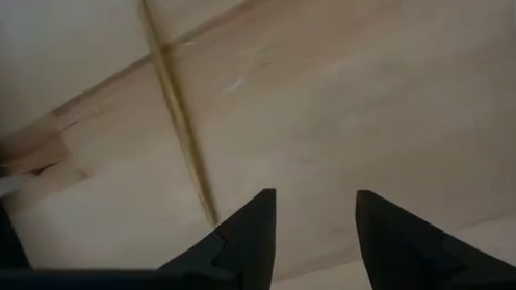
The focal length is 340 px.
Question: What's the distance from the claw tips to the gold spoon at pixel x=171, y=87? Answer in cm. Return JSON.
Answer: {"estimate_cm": 11}

